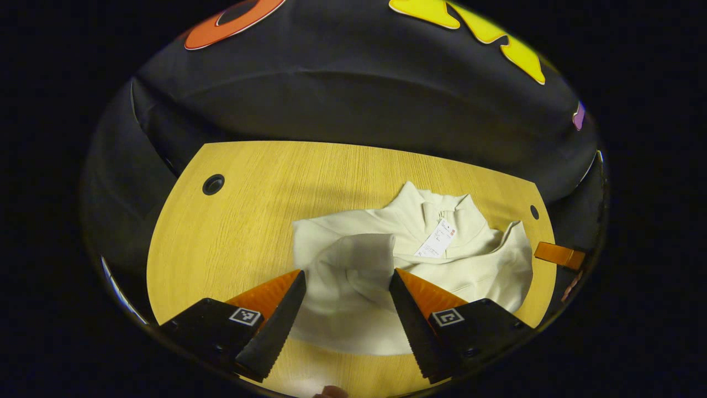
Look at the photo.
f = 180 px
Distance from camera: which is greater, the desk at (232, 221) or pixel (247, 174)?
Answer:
pixel (247, 174)
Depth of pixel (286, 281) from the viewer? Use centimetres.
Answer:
12.0 cm
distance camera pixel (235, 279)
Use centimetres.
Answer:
19.2 cm
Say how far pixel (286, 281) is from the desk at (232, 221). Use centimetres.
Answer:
19.5 cm
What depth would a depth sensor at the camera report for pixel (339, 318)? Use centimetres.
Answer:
15.8 cm
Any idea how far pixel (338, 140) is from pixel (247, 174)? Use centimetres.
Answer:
21.8 cm
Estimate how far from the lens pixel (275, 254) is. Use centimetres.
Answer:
22.2 cm
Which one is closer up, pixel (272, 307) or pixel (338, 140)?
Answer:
pixel (272, 307)
